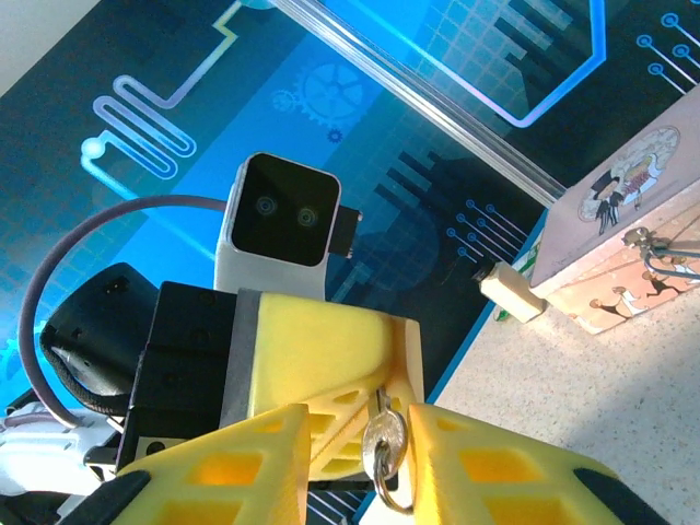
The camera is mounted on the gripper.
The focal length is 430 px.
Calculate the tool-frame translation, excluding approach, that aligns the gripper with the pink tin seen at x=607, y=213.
Right by 0.248 metres, down by 0.066 metres.

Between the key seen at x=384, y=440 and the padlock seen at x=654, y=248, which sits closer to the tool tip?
The key.

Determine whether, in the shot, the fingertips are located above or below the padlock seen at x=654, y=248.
Below.

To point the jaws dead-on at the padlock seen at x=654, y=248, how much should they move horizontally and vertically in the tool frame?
Right by 0.259 metres, down by 0.076 metres.

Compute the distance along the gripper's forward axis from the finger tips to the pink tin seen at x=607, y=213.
About 0.330 metres.

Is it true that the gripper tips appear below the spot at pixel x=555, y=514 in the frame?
No.

